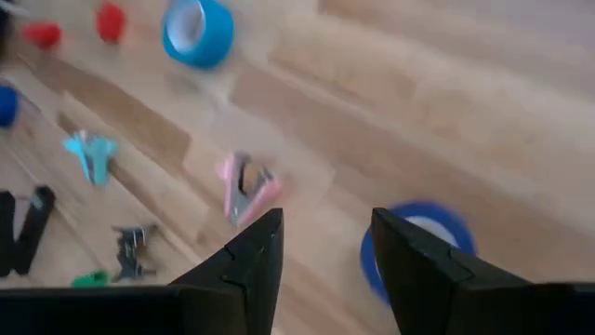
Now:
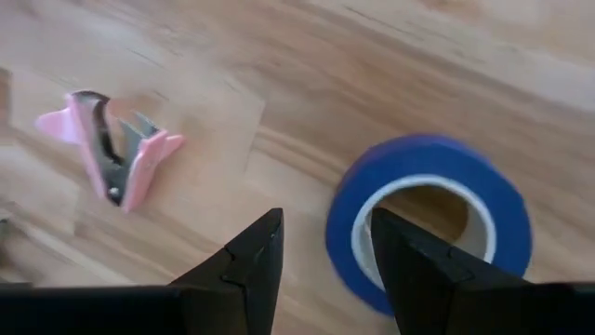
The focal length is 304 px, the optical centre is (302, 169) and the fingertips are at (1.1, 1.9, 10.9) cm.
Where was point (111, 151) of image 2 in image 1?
[241, 188]
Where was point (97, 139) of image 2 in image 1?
[237, 180]
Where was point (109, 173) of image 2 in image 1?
[236, 201]
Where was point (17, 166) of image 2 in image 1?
[177, 192]
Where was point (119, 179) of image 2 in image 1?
[241, 205]
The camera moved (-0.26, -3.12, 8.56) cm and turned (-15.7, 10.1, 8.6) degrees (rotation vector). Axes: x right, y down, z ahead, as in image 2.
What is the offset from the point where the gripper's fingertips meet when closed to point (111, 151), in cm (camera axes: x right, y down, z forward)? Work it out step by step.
In image 1: (241, 188)
Lens distortion: small
Corrected for the turn = (241, 188) rotated by (15.7, -10.1, -8.6) degrees = (178, 117)
Parallax in x = 178 − 111 = 67 px
Pixels from centre = 178 − 302 = -124 px
Depth = (focal length × move right − pixels from centre × move ahead) / parallax = (304 × (-0.26) − (-124) × 8.56) / 67 = (-79.04 − (-1061.44)) / 67 = 982.4 / 67 = 14.7 cm
Right of the camera = (x − centre x) × depth / focal length = (111 − 302) × 14.7 / 304 = -9.2 cm
Down from the camera = (y − centre y) × depth / focal length = (151 − 169) × 14.7 / 304 = -0.9 cm
From the fingertips = (right, down, depth) − fingertips = (-9.2, -0.9, 14.7) − (1.1, 1.9, 10.9) = (-10.3, -2.8, 3.8) cm
Between the fingers? no
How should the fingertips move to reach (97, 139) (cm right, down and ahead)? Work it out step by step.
In image 1: (237, 180)
Lens distortion: small
Corrected for the turn = (237, 180) rotated by (15.7, -10.1, -8.6) degrees = (172, 108)
Parallax in x = 172 − 97 = 75 px
Pixels from centre = 172 − 302 = -130 px
Depth = (focal length × move right − pixels from centre × move ahead) / parallax = (304 × (-0.26) − (-130) × 8.56) / 75 = (-79.04 − (-1112.8)) / 75 = 1033.76 / 75 = 13.8 cm
Right of the camera ≈ -9.5 cm
Down from the camera ≈ -1.4 cm
From the fingertips = (right, down, depth) − fingertips = (-9.5, -1.4, 13.8) − (1.1, 1.9, 10.9) = (-10.6, -3.3, 2.9) cm
Between the fingers? no
